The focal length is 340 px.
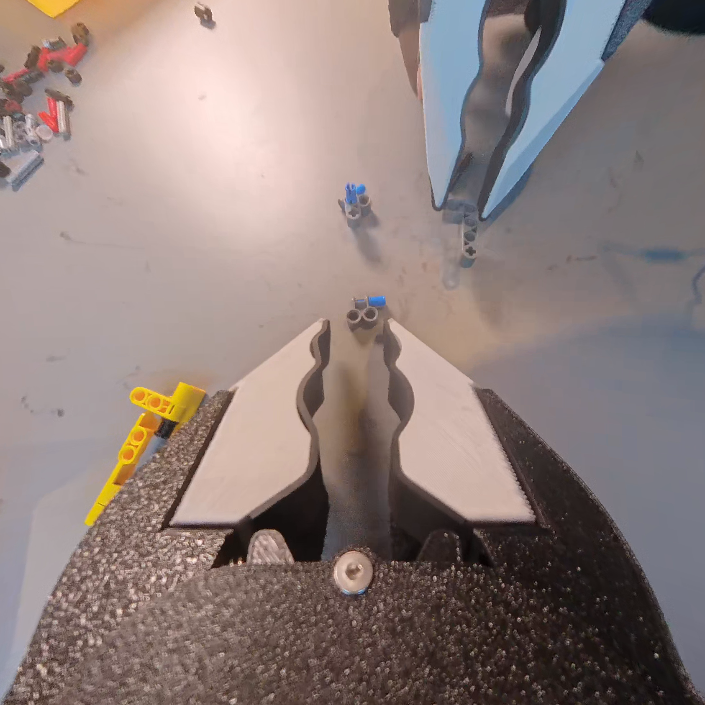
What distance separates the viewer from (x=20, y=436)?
163mm

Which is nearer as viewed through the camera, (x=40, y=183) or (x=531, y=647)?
(x=531, y=647)

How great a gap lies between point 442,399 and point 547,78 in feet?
0.434

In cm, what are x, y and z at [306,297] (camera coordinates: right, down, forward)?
(-2.3, -2.8, 17.4)

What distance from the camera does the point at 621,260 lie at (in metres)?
0.167

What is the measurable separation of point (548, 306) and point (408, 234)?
7.9 cm

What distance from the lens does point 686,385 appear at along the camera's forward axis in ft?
0.485

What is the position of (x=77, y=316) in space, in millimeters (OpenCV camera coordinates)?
(-140, -18, 179)

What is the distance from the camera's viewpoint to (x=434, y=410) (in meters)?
0.088

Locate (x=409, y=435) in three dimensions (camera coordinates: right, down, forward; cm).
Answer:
(1.4, 2.0, 8.1)

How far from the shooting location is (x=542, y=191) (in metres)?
0.180

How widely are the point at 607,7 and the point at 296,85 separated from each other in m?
0.161

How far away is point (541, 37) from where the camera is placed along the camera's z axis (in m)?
0.132

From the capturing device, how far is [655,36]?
0.667ft

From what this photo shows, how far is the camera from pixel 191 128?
20.8cm

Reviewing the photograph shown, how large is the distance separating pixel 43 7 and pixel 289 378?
0.323m

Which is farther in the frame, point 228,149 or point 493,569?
point 228,149

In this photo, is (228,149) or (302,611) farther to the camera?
(228,149)

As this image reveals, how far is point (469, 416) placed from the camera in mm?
86

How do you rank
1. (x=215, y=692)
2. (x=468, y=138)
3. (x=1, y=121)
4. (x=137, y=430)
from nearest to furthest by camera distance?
(x=215, y=692) → (x=137, y=430) → (x=468, y=138) → (x=1, y=121)

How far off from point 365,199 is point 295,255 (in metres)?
0.047

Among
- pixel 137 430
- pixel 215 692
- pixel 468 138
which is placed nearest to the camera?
pixel 215 692

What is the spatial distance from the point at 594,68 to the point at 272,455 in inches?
6.91
